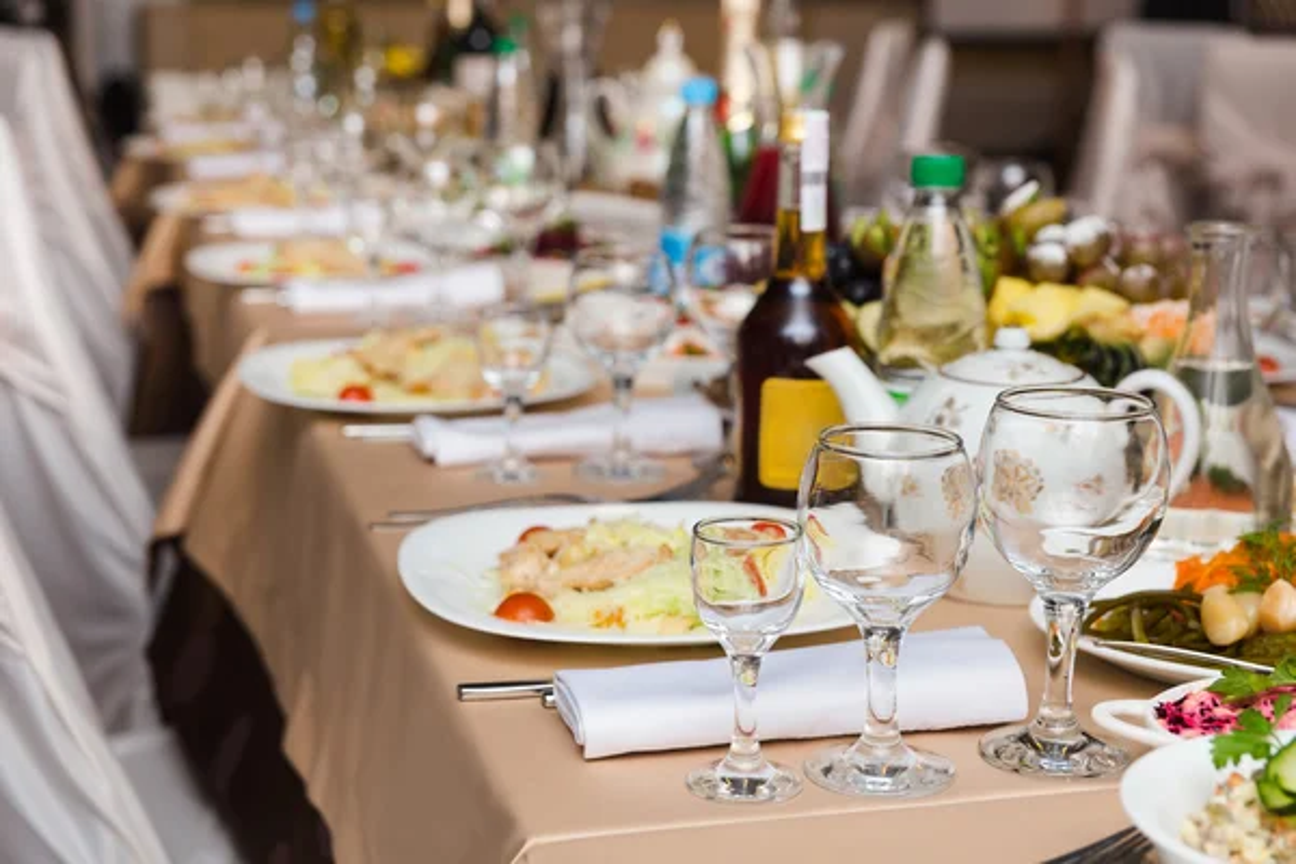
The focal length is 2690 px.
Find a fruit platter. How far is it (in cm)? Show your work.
Position in the image: (1059, 286)
Edge pixels: (830, 251), (1292, 346)
Span in pixels = √((1292 - 830)² + (346 - 251)²) = 472 px
Physical span ≈ 30.6 cm
Depth = focal length × physical span / span in pixels = 2690 × 30.6 / 472 = 174.4 cm
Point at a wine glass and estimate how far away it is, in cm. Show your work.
Position in the image: (1070, 538)
Edge pixels: (1053, 776), (1078, 392)
Span in pixels = √((1078 - 1053)² + (776 - 392)²) = 385 px
Physical span ≈ 17.1 cm
Depth = focal length × physical span / span in pixels = 2690 × 17.1 / 385 = 119.5 cm
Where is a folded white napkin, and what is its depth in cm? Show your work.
Position in the image: (791, 696)
Edge pixels: (558, 709), (1020, 675)
Span in pixels = √((1020 - 558)² + (709 - 675)²) = 463 px
Physical span ≈ 21.5 cm
Depth = focal length × physical span / span in pixels = 2690 × 21.5 / 463 = 124.9 cm
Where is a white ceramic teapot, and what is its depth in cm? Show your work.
Position in the image: (968, 420)
Edge pixels: (808, 363), (1193, 459)
Span in pixels = √((1193 - 808)² + (459 - 363)²) = 397 px
Physical span ≈ 21.3 cm
Depth = focal length × physical span / span in pixels = 2690 × 21.3 / 397 = 144.3 cm
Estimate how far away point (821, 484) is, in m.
1.17
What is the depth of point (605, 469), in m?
1.70
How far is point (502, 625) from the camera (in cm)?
133.7
